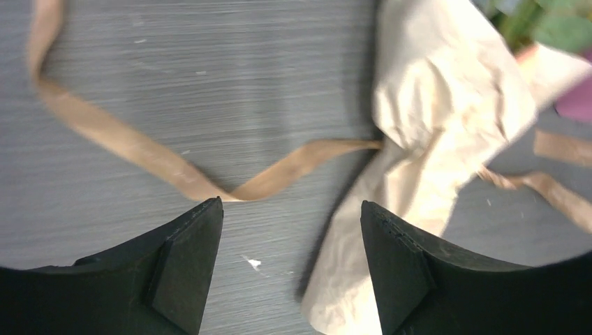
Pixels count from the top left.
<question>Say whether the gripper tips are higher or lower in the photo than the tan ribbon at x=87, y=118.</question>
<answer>Lower</answer>
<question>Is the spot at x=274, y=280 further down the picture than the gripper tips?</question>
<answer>Yes</answer>
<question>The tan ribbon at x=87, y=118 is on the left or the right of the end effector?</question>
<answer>Left</answer>
